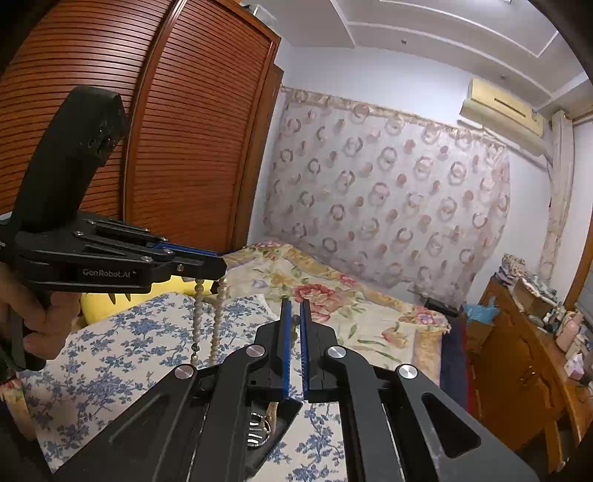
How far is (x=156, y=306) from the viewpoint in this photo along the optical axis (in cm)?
45.4

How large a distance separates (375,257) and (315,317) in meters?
1.203

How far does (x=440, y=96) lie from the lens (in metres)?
1.363

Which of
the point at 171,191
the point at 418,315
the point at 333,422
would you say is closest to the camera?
the point at 333,422

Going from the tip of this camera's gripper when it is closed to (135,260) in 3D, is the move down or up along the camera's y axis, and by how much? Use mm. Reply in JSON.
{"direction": "up", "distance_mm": 31}

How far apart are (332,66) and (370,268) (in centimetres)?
205.4

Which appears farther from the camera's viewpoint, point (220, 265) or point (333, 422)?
point (333, 422)

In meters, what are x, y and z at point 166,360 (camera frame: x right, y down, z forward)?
(-0.233, 0.201, 0.332)

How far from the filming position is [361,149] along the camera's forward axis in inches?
71.96

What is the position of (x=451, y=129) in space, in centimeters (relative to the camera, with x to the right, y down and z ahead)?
(132.8, -103.1, 140.5)

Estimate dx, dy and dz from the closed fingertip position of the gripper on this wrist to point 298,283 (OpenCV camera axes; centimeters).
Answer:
(1.7, 15.0, 113.7)

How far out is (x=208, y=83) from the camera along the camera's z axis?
0.789 metres

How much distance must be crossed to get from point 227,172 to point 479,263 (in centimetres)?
208.5

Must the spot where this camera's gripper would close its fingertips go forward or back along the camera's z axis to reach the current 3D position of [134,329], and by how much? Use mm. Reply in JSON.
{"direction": "forward", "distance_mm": 237}

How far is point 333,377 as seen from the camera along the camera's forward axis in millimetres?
71

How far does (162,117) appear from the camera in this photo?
68.8cm

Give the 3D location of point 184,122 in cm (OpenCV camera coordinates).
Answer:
(-48.4, -55.7, 79.4)

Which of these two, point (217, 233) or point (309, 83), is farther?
point (309, 83)

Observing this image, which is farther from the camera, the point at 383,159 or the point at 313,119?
the point at 313,119

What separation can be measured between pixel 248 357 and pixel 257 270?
3.847 ft

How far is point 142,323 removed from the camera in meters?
0.390

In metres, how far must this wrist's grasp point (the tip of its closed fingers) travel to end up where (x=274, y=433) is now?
0.270

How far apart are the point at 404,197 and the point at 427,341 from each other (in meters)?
1.255

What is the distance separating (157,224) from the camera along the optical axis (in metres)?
0.891

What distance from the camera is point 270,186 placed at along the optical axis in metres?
2.303

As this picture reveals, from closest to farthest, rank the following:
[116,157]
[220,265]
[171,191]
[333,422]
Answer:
1. [220,265]
2. [333,422]
3. [116,157]
4. [171,191]

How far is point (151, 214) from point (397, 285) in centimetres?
199.7
